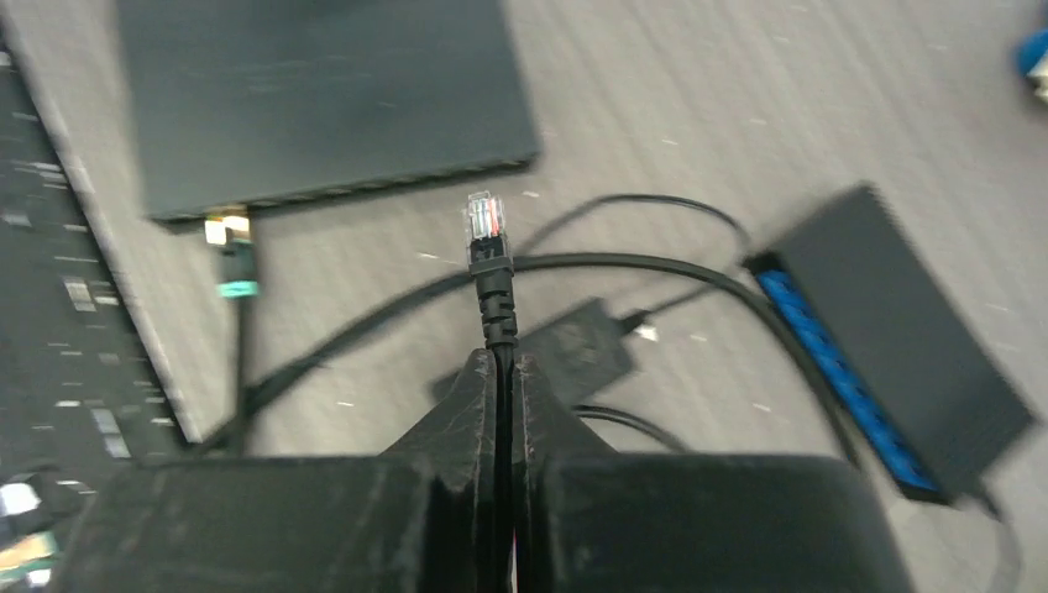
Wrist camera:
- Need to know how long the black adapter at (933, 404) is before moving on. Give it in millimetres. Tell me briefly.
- Best guess, 136 millimeters.
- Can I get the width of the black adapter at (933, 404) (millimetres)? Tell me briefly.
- Roughly 66 millimeters.
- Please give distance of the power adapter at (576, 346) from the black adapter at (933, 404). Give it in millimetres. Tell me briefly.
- Best guess: 173 millimeters.
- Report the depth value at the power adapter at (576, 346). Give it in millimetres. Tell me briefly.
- 196 millimeters, roughly.
